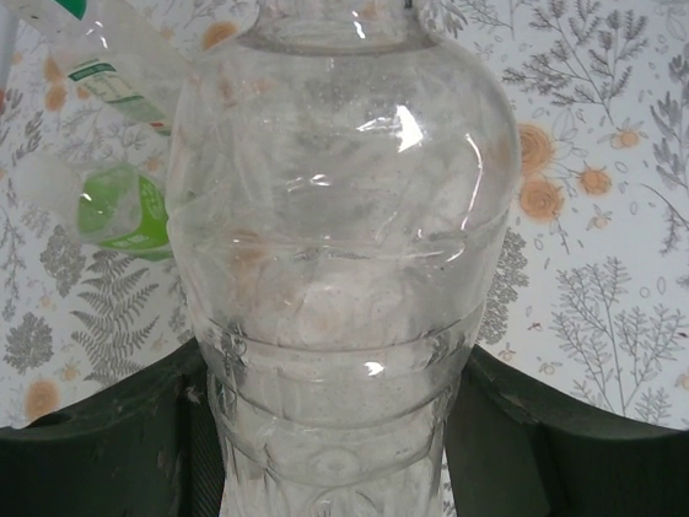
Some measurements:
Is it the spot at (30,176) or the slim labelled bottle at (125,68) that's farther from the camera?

the slim labelled bottle at (125,68)

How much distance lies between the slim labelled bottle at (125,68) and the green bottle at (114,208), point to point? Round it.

11 cm

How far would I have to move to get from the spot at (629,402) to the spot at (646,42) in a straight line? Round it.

26 cm

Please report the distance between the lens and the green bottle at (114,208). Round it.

32 cm

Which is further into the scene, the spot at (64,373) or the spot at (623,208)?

the spot at (64,373)

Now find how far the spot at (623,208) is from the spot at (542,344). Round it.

11 cm

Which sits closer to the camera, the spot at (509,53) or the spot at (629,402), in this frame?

the spot at (629,402)

